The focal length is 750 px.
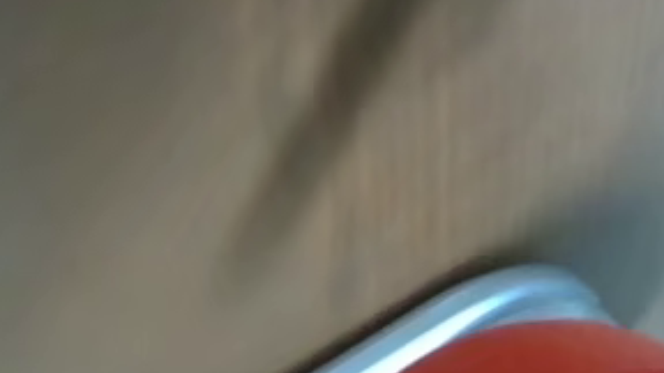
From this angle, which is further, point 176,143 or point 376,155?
point 376,155

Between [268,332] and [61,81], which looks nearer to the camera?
[61,81]

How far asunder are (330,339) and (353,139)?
91mm

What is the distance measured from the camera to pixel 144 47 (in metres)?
0.183

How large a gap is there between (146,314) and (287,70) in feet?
0.290

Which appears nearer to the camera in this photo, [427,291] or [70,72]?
[70,72]

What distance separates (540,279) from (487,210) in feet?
0.131

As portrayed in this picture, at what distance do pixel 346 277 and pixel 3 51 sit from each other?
5.75 inches

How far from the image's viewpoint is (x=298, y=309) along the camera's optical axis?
0.268 metres

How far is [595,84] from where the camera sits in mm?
283

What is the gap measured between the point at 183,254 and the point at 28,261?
0.148 feet

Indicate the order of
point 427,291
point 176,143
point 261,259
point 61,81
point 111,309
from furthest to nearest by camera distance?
point 427,291 > point 261,259 > point 111,309 > point 176,143 > point 61,81

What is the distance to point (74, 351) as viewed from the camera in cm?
22.5

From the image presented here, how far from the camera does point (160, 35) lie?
18.3 cm

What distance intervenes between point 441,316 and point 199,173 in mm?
122

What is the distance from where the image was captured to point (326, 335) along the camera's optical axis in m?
0.284

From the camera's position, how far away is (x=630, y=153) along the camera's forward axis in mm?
322

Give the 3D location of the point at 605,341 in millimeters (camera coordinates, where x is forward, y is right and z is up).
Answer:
(90, 33, -19)

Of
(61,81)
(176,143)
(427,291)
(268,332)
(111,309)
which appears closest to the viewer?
(61,81)

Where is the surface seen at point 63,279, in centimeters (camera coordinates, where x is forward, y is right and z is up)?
(20.9, -7.6, -2.6)

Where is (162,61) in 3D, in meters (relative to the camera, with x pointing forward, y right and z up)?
(0.188, -0.042, 0.031)

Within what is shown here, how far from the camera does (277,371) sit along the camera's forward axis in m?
0.282

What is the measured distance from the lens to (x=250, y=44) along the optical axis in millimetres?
198
